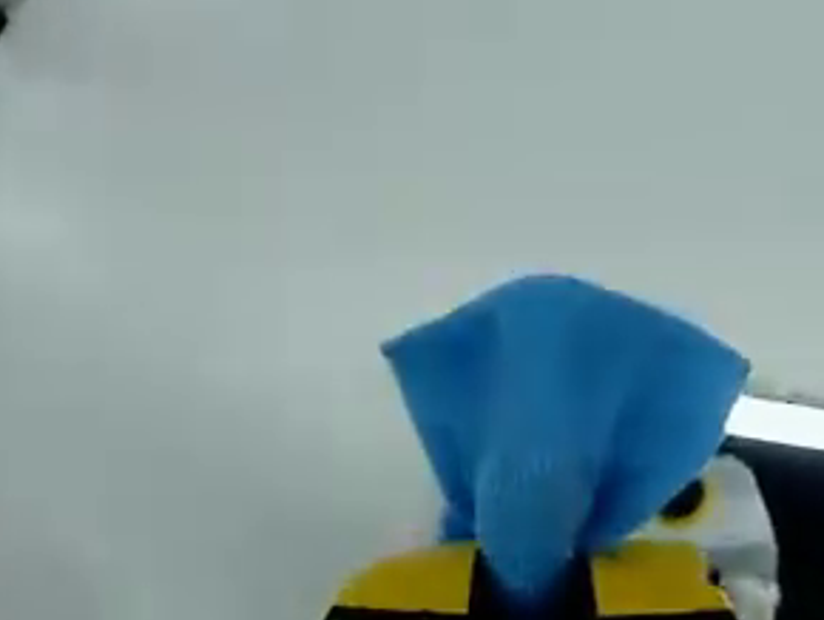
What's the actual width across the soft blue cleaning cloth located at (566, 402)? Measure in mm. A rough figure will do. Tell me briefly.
Probably around 57 mm.
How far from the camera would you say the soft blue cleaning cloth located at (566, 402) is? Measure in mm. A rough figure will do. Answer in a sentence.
The depth is 102 mm.
